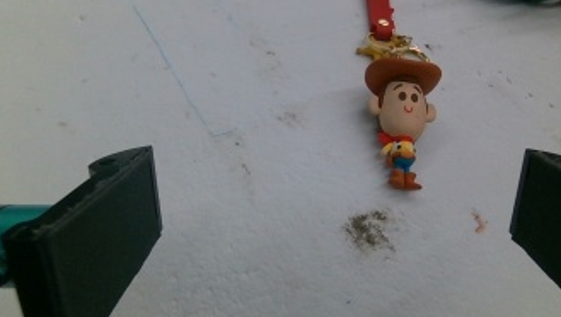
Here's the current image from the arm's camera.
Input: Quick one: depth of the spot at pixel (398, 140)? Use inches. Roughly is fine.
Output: 7 inches
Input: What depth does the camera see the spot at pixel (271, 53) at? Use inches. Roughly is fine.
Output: 9 inches
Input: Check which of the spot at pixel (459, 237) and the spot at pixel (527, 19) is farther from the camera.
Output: the spot at pixel (527, 19)
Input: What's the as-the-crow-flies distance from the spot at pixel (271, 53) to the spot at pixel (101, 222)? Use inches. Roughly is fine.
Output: 7 inches
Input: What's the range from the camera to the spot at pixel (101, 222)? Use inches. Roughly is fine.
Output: 3 inches
